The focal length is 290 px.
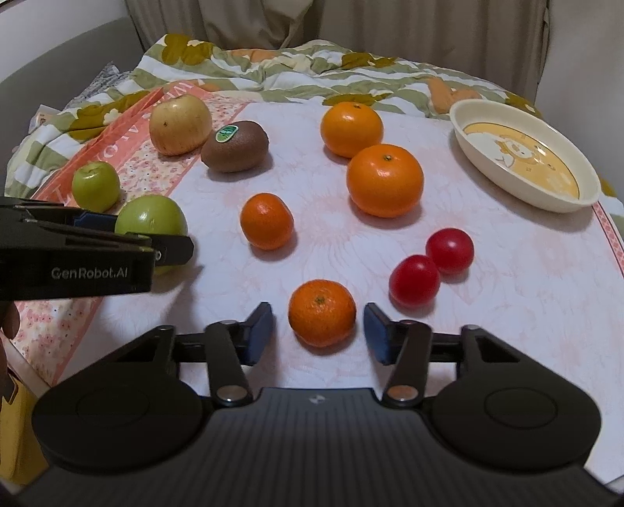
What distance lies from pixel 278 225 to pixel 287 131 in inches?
6.63

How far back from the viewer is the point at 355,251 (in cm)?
20.1

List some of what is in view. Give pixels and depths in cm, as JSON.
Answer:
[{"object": "small mandarin", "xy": [322, 312], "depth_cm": 14.3}]

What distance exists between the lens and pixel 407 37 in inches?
43.89

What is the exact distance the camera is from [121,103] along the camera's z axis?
781 millimetres

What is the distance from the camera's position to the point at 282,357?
154mm

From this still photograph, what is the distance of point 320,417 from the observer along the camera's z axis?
50mm

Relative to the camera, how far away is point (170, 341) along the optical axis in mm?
77

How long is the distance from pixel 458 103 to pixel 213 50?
100.7 cm

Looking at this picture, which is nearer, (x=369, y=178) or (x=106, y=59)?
(x=369, y=178)

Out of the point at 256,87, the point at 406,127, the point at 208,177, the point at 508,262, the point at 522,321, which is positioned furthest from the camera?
the point at 256,87

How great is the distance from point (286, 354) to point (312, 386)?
0.025 meters

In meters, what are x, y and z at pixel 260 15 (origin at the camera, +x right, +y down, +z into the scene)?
(-0.266, -1.079, 1.073)

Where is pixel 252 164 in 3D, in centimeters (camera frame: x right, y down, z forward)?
(-5.7, -6.8, 25.2)

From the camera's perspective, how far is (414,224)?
217mm

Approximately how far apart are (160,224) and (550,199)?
30.5cm

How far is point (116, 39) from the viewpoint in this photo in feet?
3.268

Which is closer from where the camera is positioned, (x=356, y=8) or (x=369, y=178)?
(x=369, y=178)
